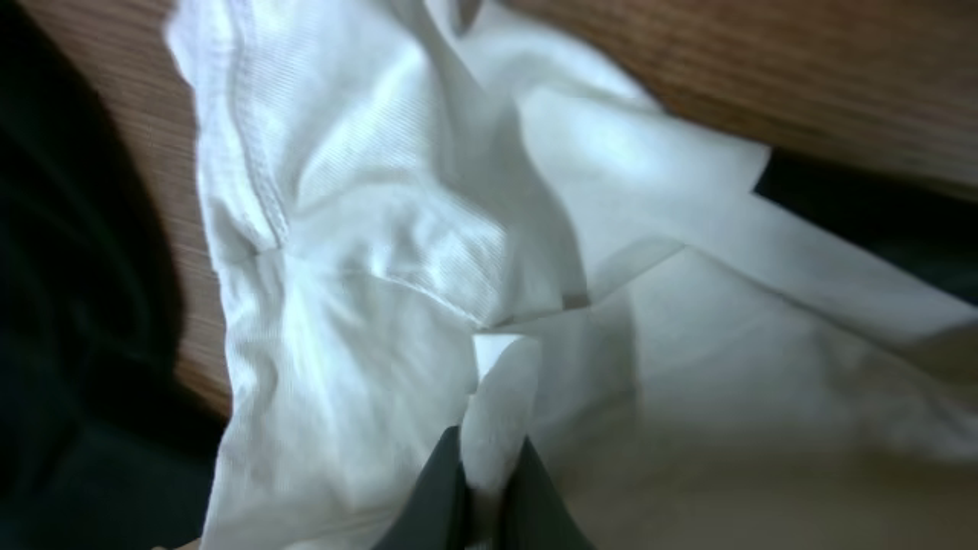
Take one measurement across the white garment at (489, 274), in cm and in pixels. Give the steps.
Real span ≈ 18.1 cm
Opposite edges: (219, 274), (903, 274)
Span in pixels = 903 − 219 = 684 px
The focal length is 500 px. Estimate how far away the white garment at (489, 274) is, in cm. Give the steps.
Distance = focal length × real span ÷ span in pixels = 500 × 18.1 ÷ 684 = 13.2 cm
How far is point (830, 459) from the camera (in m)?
0.133
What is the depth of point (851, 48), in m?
0.100
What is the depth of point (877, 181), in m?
0.108
